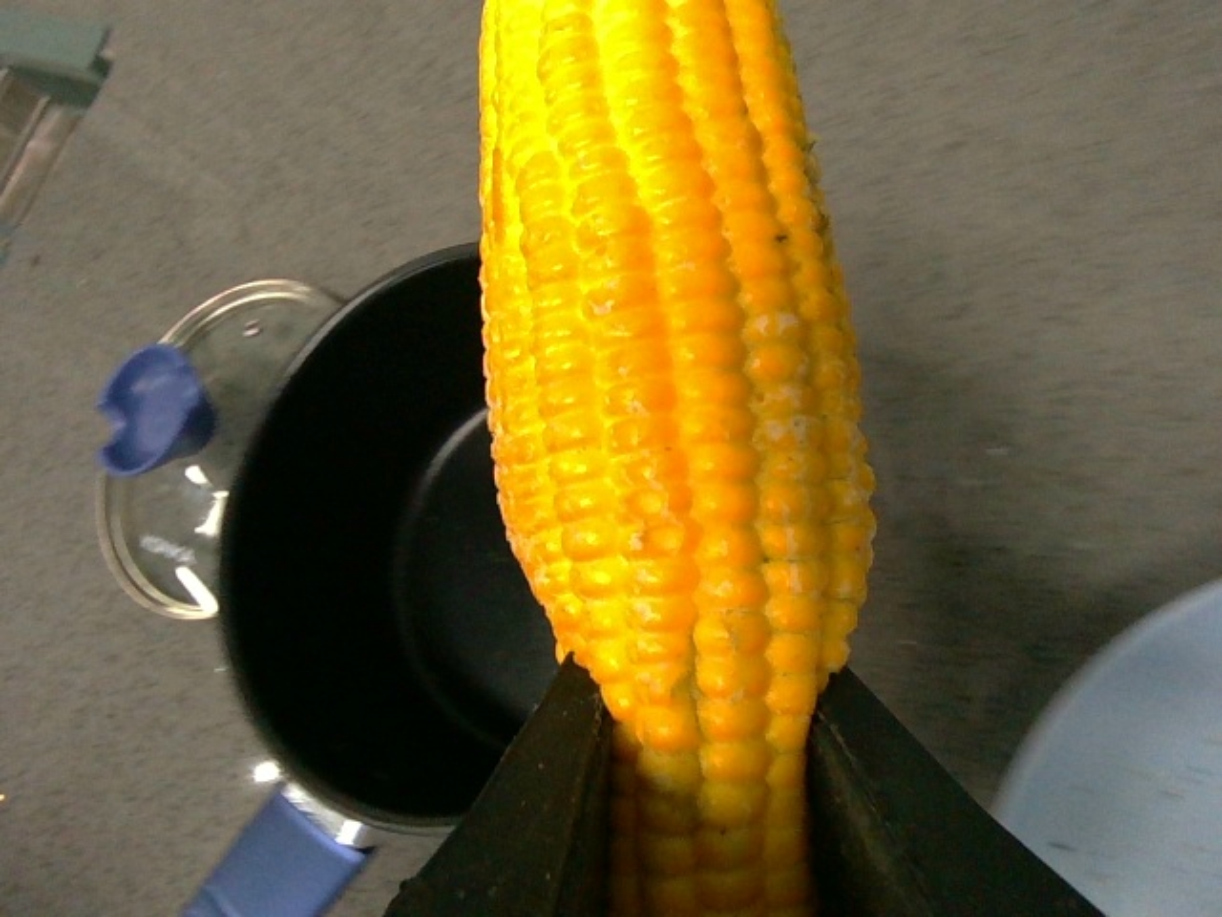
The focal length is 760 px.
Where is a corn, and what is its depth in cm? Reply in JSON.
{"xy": [667, 402], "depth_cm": 8.0}
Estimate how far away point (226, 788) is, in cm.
32.4
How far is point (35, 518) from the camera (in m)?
0.426
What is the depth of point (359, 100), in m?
0.416
